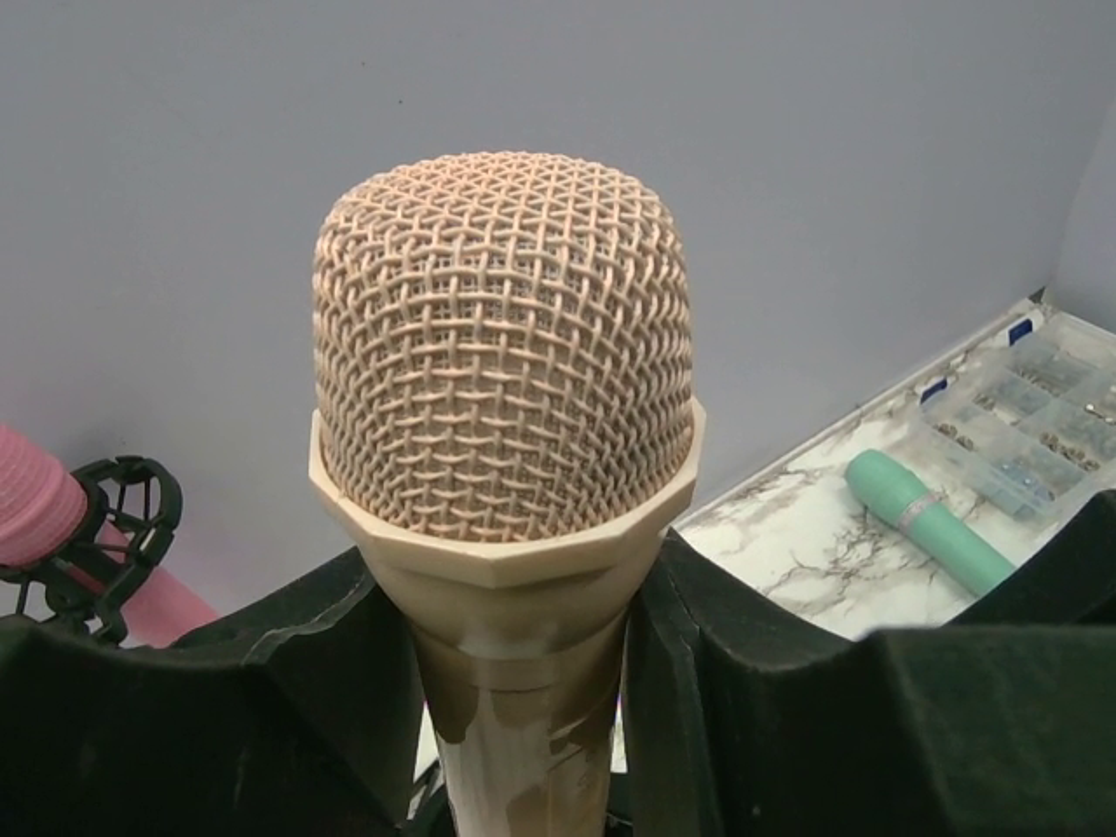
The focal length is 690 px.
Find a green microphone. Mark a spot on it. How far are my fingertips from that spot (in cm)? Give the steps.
Where the fingertips would meet: pixel (533, 513), depth: about 14.9 cm
Green microphone: pixel (881, 483), depth: about 55.2 cm
Forward = object depth - fingertip depth = 55.2 - 14.9 = 40.3 cm
Right of the fingertips: about 26.5 cm
Down from the fingertips: about 2.8 cm
Distance = sqrt(forward^2 + right^2 + down^2) = sqrt(40.3^2 + 26.5^2 + 2.8^2) = 48.3 cm
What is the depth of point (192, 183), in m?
0.293
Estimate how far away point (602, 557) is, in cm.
7.4
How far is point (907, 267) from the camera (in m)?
0.585
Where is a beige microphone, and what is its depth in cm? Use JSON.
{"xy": [510, 422], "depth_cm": 6.6}
